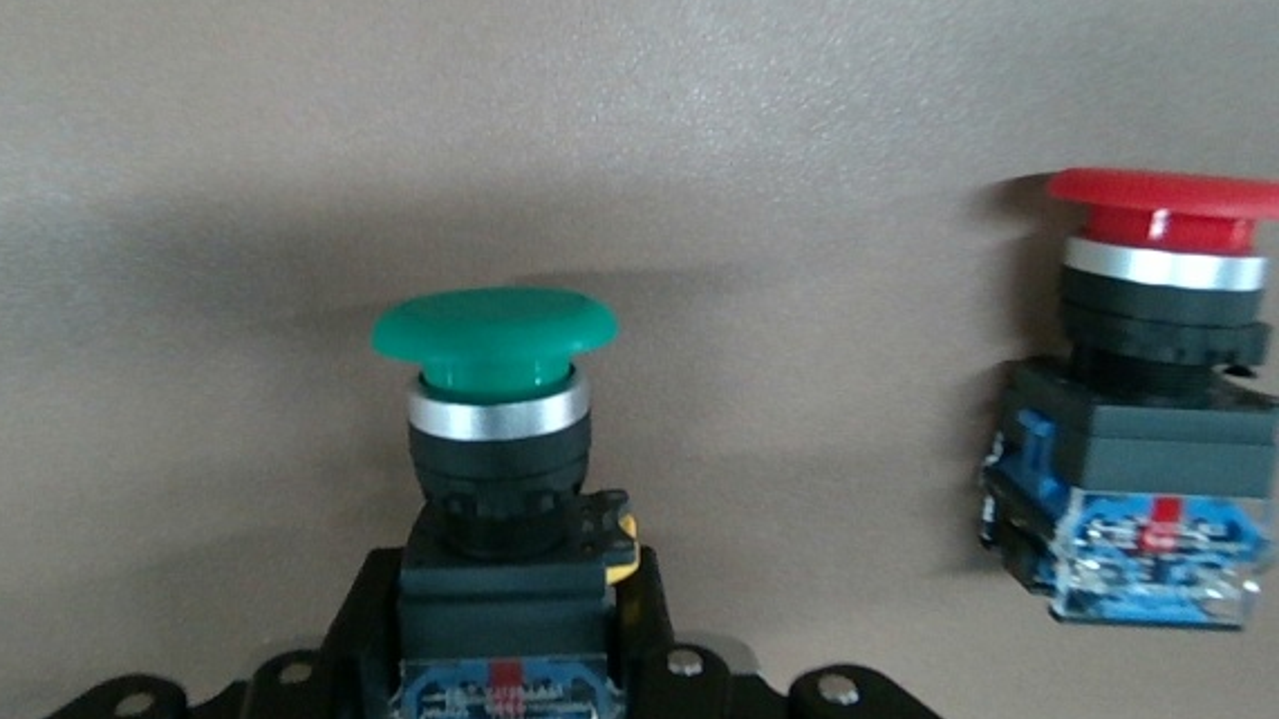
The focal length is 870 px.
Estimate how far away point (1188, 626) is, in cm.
14.6
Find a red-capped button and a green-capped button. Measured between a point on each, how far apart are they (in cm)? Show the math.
Red-capped button: at (1152, 209), depth ≈ 14.0 cm
Green-capped button: at (489, 343), depth ≈ 12.7 cm
Offset across the image ≈ 10.9 cm
Depth offset = 14.0 − 12.7 = 1.3 cm
Straight-line distance = √(offset across the image² + depth offset²) = √(10.9² + 1.3²) = 11.0 cm
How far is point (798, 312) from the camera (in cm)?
16.6
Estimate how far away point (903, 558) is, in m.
0.17
